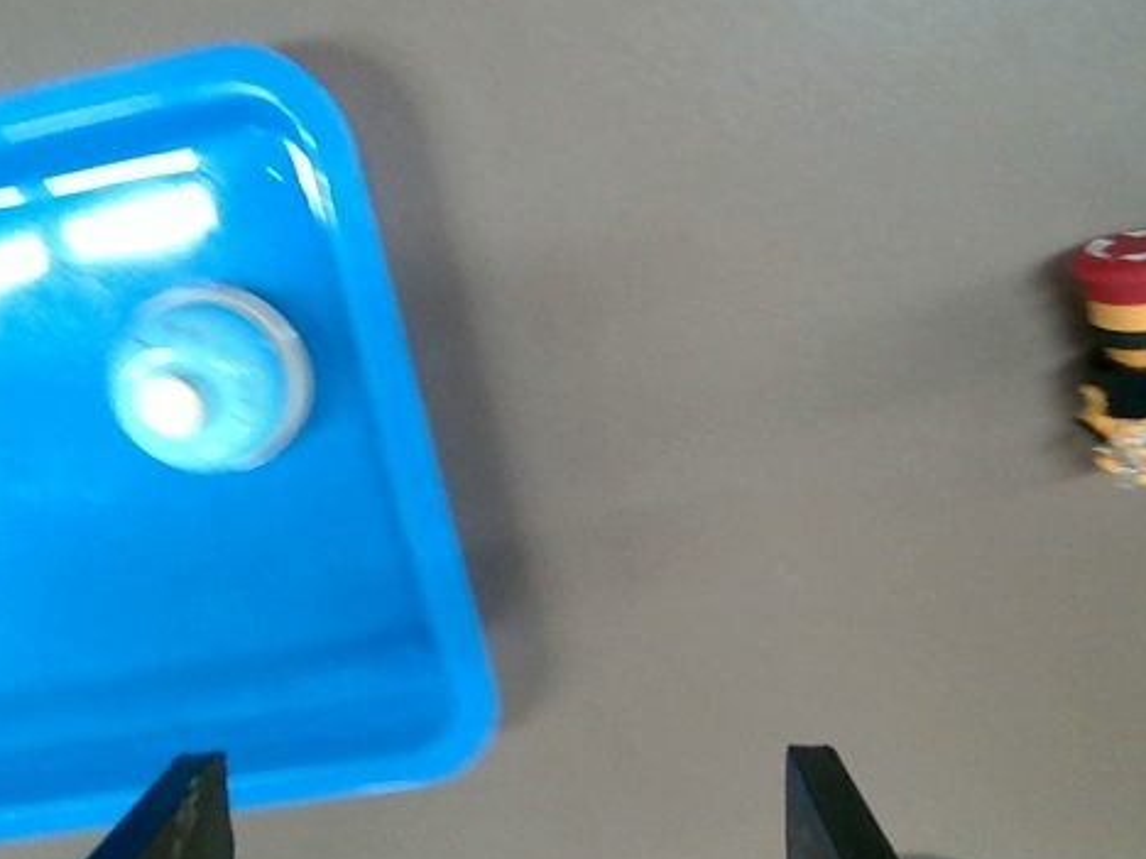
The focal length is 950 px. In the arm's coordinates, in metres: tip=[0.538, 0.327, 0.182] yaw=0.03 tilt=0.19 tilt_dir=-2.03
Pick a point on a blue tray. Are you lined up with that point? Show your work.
Blue tray: at (113, 517)
Where the gripper would land: (580, 443)
Error right in the image ~ -0.178 m
Error up in the image ~ -0.032 m
Image right, in the arm's axes = (cos(yaw), sin(yaw)) = (cos(0.03), sin(0.03)) = (1.000, 0.030)
Image up, in the arm's axes = (-sin(yaw), cos(yaw)) = (-0.030, 1.000)
Move = error right * image right + error up * image up = -0.178 * (1.000, 0.030) + (-0.032) * (-0.030, 1.000) = (-0.177, -0.037) m
Target = tip + move = (0.538, 0.327) + (-0.177, -0.037) = (0.361, 0.290) m
Distance to move = sqrt((-0.177)**2 + (-0.037)**2) = 0.181 m
Lined up (within 0.02 m)? 0.181 >= 0.02, so no
